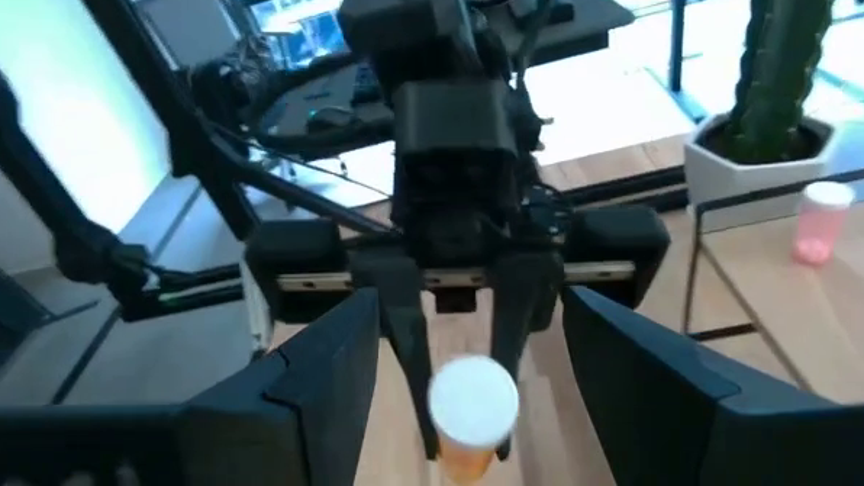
[request] Left or right: which way must the jaws travel to line up with the pink bottle?
[reply] Right.
[request] How far forward must the end effector still travel before its fingertips come level with the pink bottle? A rough figure will do.
[reply] Around 22 cm to go.
